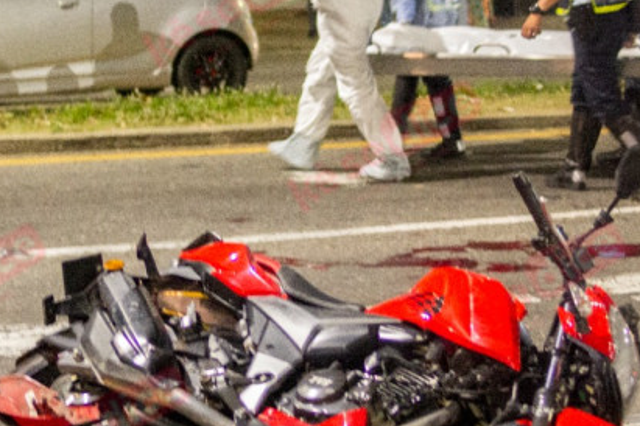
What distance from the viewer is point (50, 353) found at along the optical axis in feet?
18.6

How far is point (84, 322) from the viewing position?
554 cm

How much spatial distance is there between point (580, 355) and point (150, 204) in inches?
231

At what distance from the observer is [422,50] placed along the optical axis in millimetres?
11360

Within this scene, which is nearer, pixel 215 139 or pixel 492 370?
pixel 492 370

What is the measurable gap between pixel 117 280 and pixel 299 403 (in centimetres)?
86

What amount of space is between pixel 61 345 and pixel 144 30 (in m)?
9.41

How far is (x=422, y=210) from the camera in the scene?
33.4 ft

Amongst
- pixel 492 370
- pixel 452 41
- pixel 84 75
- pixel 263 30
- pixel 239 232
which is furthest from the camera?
pixel 263 30

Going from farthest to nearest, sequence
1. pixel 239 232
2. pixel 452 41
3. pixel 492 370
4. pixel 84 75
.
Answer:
pixel 84 75
pixel 452 41
pixel 239 232
pixel 492 370

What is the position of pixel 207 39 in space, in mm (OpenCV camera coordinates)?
(-930, -1442, 15055)

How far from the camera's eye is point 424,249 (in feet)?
29.9

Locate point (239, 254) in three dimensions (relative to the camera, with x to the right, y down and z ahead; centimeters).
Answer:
(-24, 12, 533)

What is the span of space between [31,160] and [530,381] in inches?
301

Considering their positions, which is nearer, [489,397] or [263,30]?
[489,397]

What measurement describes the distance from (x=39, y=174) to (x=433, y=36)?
2629 millimetres

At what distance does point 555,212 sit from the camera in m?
10.2

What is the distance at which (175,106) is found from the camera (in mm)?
13419

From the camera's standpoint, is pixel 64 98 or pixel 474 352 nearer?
pixel 474 352

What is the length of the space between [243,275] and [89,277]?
2.05 ft

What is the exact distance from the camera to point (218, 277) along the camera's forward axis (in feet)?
17.2

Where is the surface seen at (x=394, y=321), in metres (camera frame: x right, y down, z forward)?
(0.20, 0.29, 4.96)

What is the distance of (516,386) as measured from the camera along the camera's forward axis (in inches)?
187
